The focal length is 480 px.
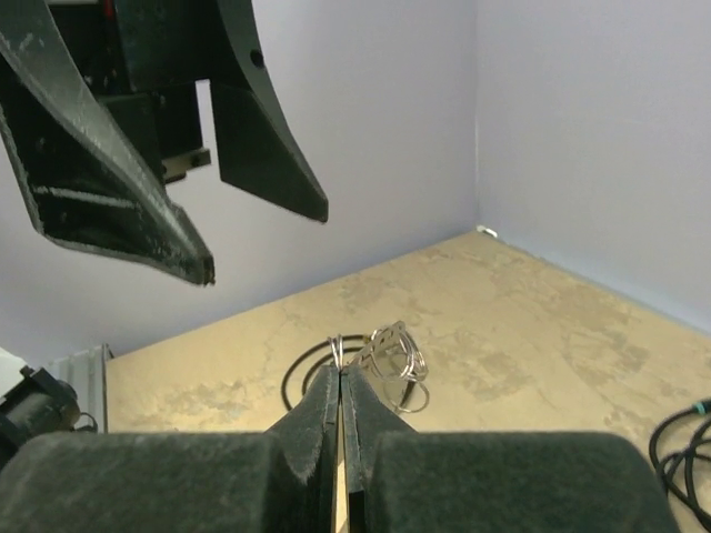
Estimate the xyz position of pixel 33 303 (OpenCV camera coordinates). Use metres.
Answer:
(-0.468, 0.054, 0.688)

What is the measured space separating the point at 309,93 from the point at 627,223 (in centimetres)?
51.1

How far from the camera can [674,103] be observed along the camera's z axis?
0.590 metres

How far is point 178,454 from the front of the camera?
3.3cm

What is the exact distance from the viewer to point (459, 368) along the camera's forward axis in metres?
0.614

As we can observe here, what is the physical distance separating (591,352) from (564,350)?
3.1 cm

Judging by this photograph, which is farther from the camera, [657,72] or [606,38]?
[606,38]

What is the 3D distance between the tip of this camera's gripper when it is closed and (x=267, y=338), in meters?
0.604

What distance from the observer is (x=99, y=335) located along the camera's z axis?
0.746 metres

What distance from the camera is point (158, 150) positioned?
22.4 centimetres

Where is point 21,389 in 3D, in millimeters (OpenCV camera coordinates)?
(-309, 114, 435)

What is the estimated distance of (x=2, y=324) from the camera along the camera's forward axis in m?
0.678

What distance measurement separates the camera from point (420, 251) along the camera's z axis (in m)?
0.927

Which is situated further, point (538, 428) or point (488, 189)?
point (488, 189)

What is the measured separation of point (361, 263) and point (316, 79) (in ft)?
1.109

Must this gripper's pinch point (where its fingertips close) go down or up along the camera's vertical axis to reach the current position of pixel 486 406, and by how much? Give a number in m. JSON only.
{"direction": "down", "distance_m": 0.132}

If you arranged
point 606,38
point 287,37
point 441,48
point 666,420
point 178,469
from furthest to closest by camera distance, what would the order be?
point 441,48, point 287,37, point 606,38, point 666,420, point 178,469

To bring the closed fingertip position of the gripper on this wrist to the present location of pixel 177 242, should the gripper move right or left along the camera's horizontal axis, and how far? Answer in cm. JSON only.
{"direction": "left", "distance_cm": 5.6}

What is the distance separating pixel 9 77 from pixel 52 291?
2.072 feet

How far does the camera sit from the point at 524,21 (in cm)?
75.2

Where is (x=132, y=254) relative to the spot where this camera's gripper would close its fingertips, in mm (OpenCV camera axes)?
(-80, -33, 33)

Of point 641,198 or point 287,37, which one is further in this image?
point 287,37

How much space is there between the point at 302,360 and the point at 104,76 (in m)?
0.513

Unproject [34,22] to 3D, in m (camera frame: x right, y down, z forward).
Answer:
(-0.105, -0.080, 0.156)

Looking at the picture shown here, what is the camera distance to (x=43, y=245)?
0.666m

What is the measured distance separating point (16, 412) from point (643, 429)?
0.605 m

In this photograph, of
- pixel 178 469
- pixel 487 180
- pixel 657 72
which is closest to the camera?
pixel 178 469
